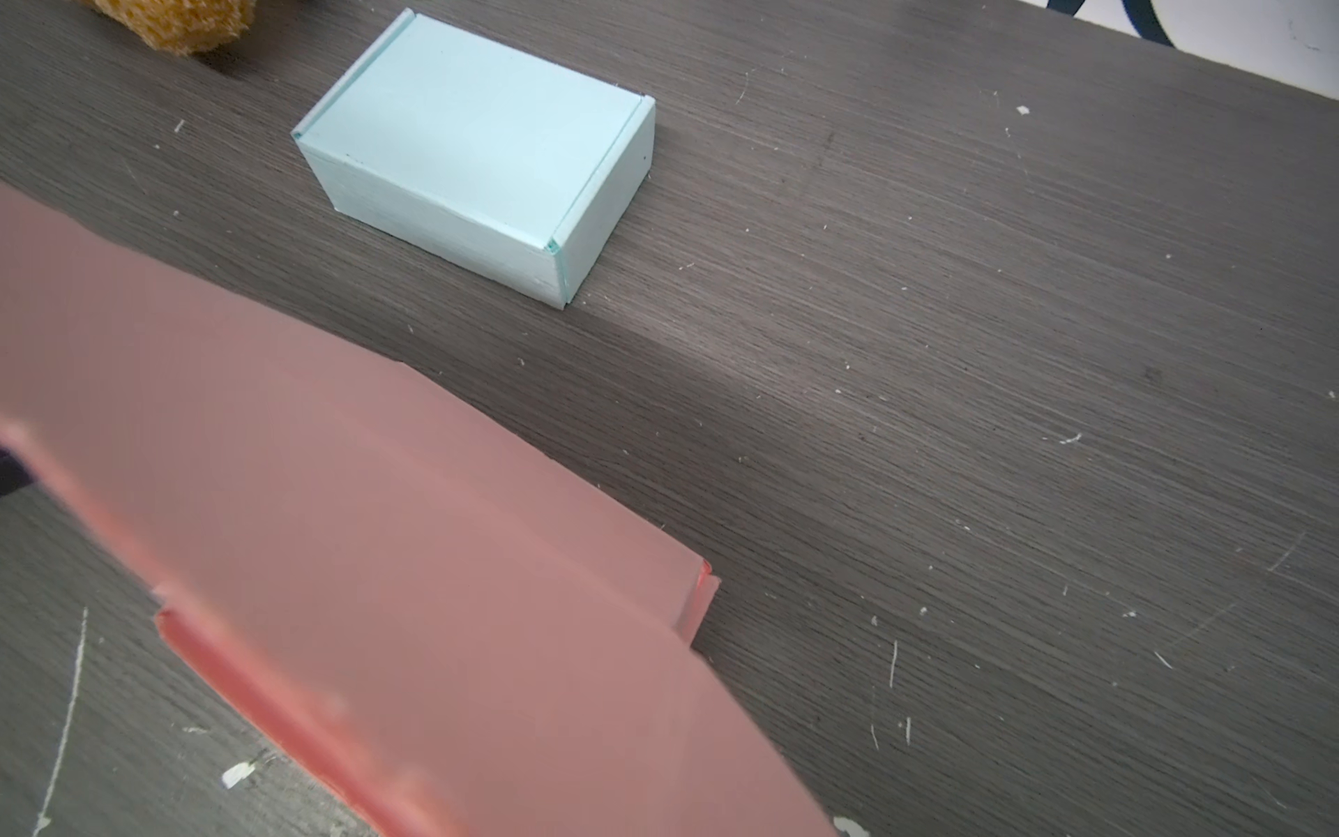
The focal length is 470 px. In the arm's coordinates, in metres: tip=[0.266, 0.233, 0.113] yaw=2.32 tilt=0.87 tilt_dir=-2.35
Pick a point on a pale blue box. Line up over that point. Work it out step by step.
Pale blue box: pixel (476, 149)
Going straight down, the gripper lands at: (646, 663)
Error right in the picture ~ -0.080 m
Error up in the picture ~ 0.214 m
Picture right, in the arm's axes = (cos(yaw), sin(yaw)) = (cos(2.32), sin(2.32)) = (-0.681, 0.732)
Picture up, in the arm's axes = (-sin(yaw), cos(yaw)) = (-0.732, -0.681)
Move = error right * picture right + error up * picture up = -0.080 * (-0.681, 0.732) + 0.214 * (-0.732, -0.681) = (-0.102, -0.204) m
Goal = tip + move = (0.266, 0.233) + (-0.102, -0.204) = (0.164, 0.029) m
Distance to move = sqrt((-0.102)**2 + (-0.204)**2) = 0.228 m
Lined up to begin with (within 0.02 m)? 0.228 >= 0.02, so no
